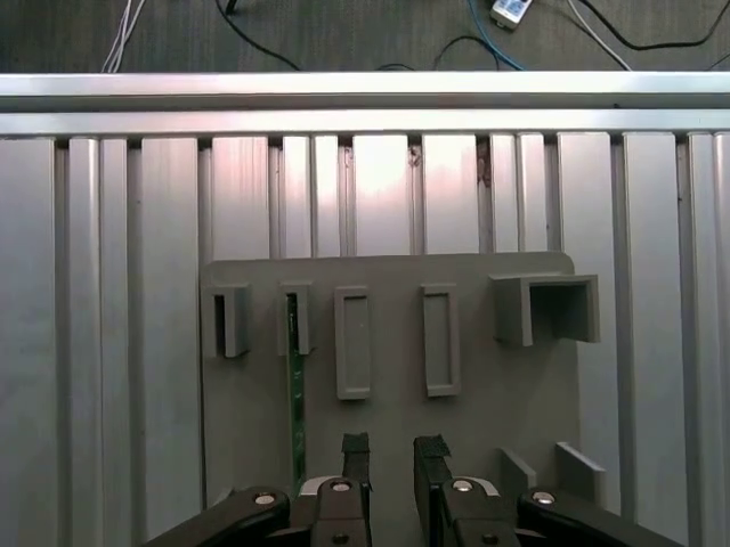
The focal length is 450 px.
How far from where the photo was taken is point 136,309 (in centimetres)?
25.2

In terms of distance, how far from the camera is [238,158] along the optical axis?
10.01 inches

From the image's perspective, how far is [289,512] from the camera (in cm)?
10.4

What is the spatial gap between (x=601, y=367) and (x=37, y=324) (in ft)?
1.044

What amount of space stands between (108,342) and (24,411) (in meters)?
0.059

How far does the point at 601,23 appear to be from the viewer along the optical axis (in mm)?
1135

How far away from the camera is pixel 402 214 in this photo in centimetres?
25.6

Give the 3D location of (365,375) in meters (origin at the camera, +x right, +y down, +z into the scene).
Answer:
(0.001, 0.050, 0.238)

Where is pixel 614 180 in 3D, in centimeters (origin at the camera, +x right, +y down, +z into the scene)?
(14.8, -5.9, 26.5)

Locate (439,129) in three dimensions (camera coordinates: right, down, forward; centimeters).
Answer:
(4.4, -8.7, 25.9)

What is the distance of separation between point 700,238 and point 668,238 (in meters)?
0.020

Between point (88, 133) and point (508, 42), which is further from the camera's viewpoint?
point (508, 42)

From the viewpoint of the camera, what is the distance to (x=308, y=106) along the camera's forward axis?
0.262 m

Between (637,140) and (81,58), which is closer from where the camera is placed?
(637,140)

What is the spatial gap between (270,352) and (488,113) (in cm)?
18.4

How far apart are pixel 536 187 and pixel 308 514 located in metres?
0.220

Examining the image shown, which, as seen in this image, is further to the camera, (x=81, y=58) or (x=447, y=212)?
(x=81, y=58)

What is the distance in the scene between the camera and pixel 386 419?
246mm

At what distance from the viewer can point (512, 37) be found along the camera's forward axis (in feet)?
3.673

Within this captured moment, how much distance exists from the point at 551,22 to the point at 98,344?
1.274 m

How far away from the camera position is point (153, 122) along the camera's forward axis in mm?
253
